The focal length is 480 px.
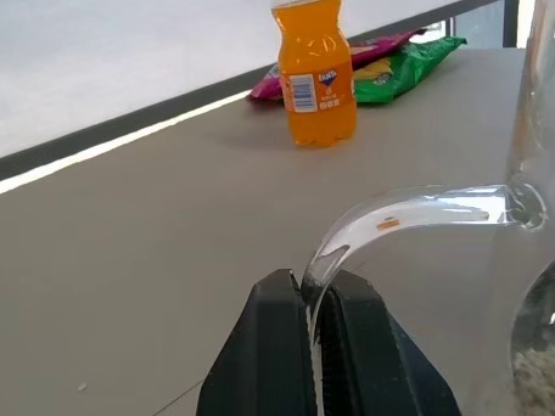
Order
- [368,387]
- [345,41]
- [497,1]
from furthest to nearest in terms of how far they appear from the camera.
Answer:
[497,1] → [345,41] → [368,387]

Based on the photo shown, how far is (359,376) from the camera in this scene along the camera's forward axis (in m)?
0.06

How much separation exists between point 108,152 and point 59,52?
0.709 ft

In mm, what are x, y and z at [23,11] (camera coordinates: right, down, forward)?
(-320, -248, 605)

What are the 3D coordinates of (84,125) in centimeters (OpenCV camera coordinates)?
(-27.3, -11.6, 67.8)

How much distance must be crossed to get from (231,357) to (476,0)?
1383 millimetres

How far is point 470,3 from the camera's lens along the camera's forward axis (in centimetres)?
122.8

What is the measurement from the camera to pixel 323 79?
40.5cm

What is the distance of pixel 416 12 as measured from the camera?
1.10 metres

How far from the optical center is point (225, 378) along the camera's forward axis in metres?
0.07

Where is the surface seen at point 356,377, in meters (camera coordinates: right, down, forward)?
(0.011, 0.023, 0.064)

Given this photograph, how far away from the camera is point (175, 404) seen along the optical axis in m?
0.19

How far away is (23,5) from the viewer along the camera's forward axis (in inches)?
23.75

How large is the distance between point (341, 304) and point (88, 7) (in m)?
0.69

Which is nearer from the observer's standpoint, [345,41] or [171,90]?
[345,41]

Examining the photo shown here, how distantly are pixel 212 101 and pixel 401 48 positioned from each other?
337 millimetres

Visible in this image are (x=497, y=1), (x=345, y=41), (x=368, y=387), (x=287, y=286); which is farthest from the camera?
(x=497, y=1)

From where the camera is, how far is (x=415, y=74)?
54.5 centimetres

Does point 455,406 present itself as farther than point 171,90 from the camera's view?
No

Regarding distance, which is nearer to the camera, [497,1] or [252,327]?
[252,327]

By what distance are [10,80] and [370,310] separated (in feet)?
2.19

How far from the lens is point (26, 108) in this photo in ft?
2.06

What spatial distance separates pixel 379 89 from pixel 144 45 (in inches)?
14.92
